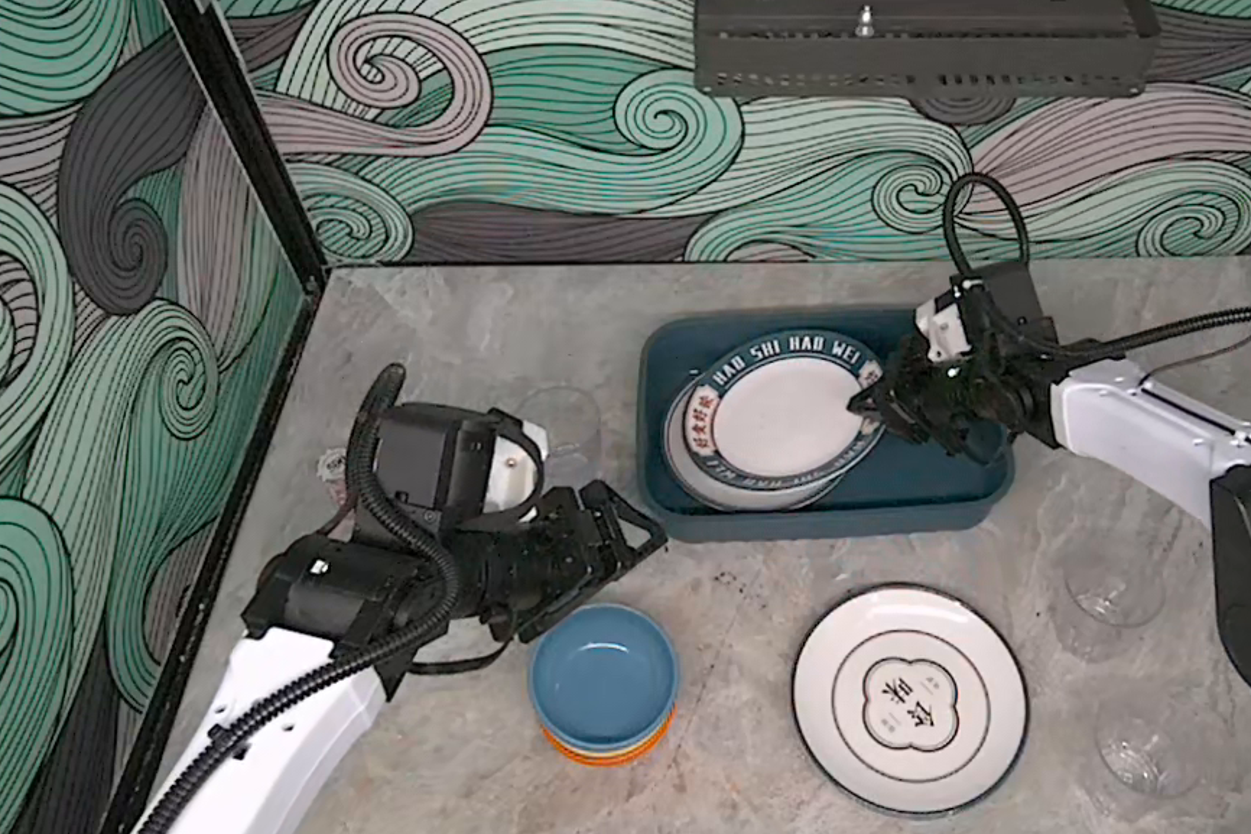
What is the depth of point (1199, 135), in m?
1.170
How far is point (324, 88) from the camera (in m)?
1.106
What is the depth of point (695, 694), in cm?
90.9
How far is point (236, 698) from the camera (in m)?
0.478
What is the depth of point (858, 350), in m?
1.018
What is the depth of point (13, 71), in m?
0.792
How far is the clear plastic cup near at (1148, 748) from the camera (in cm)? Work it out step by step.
Opposite edges: (1110, 711), (1185, 785)
True size ≈ 8.1 cm
Size in pixels = √((1185 − 1110)² + (785 − 711)²) = 105 px
Focal length ≈ 1050 px
Depth = focal length × true size / size in pixels = 1050 × 8.1 / 105 = 81.0 cm
